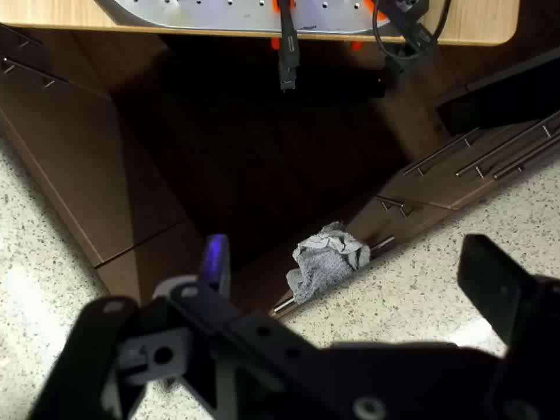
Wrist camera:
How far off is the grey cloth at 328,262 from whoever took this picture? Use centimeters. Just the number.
61.5

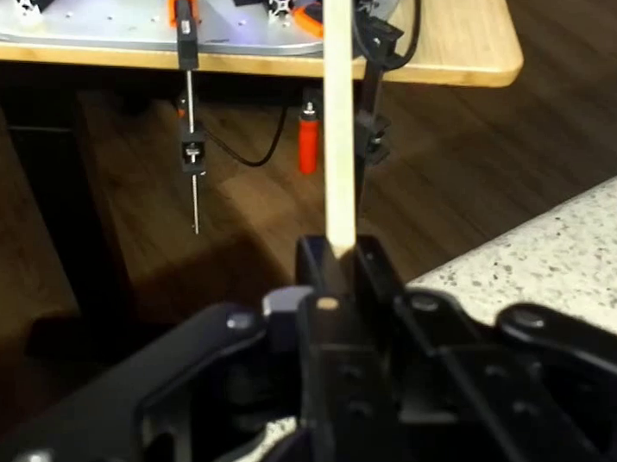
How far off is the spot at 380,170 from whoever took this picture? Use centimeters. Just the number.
160.2

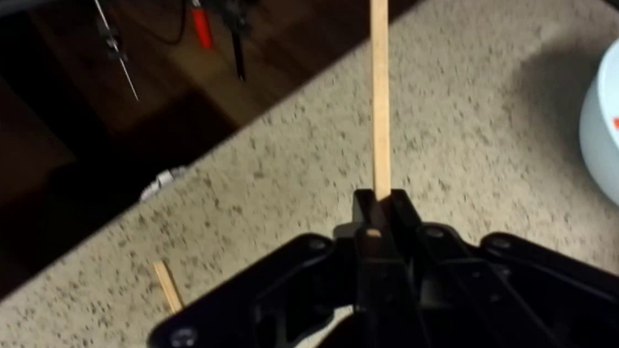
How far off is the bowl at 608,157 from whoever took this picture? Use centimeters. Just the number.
29.6

